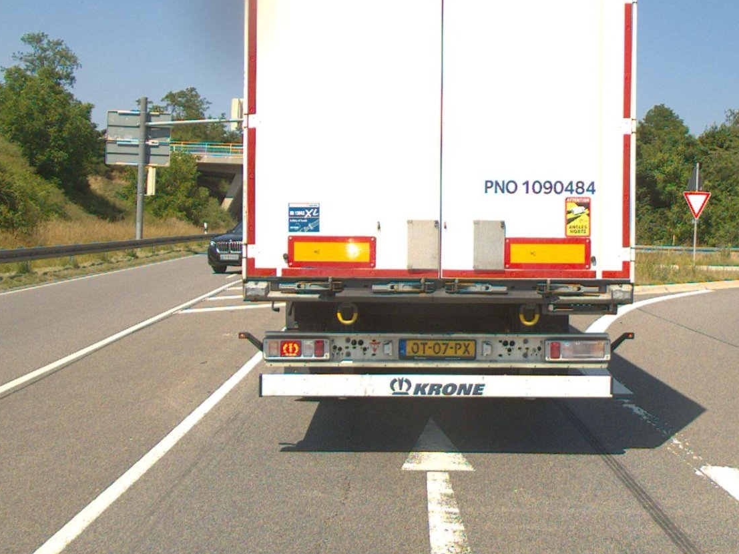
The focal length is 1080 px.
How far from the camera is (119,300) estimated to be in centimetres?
2092

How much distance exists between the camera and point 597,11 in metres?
7.26

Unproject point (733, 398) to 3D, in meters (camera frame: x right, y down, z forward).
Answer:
(3.28, 1.05, 9.60)

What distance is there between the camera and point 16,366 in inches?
457

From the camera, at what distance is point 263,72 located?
7085 mm

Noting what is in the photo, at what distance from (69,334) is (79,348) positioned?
1693 mm

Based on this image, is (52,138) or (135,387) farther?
(52,138)

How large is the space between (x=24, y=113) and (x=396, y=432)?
67.0m

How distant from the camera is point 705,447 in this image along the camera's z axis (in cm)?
688

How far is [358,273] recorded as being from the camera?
6964 mm

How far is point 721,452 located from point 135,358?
7107mm

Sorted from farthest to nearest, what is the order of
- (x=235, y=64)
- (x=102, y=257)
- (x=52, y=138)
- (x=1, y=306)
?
(x=52, y=138) > (x=102, y=257) > (x=1, y=306) > (x=235, y=64)

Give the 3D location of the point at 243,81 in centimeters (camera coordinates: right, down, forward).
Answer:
(-80, -119, 690)

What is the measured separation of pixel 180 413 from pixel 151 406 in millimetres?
517

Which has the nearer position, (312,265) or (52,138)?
(312,265)

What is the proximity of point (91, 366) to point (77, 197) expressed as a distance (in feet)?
214

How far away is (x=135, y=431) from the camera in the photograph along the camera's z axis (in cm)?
813

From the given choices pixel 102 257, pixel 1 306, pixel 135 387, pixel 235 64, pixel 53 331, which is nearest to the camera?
pixel 235 64

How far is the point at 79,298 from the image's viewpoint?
71.0ft

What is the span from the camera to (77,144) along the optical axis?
71853 millimetres

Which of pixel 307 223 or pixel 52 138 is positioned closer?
pixel 307 223

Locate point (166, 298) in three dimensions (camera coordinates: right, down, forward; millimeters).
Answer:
(-3955, 393, 21462)

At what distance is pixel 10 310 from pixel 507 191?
541 inches
